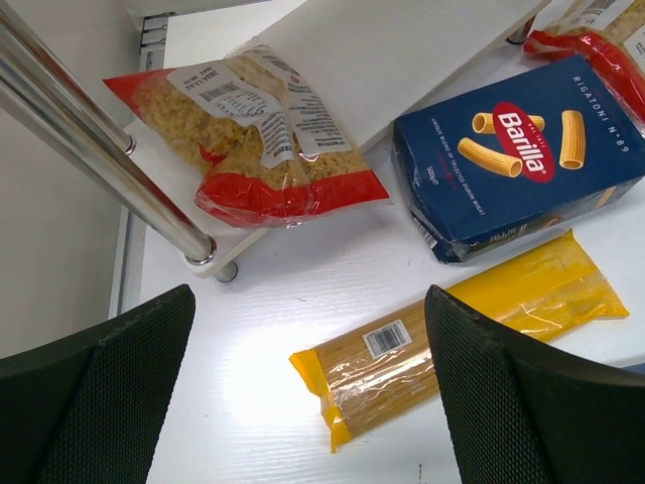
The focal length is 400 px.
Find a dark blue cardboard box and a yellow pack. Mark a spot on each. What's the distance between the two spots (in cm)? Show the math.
Dark blue cardboard box: pixel (527, 151), depth ≈ 35.4 cm
Yellow pack: pixel (370, 373), depth ≈ 34.2 cm
Gap in the image plane ≈ 24.2 cm
Depth gap = 35.4 - 34.2 = 1.2 cm
Distance = √(gap in the image plane² + depth gap²) = √(24.2² + 1.2²) = 24.2 cm
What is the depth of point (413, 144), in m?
0.370
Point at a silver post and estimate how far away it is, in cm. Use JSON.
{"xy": [41, 95], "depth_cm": 17.4}
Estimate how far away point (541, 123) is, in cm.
35.9
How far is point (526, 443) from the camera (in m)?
0.073
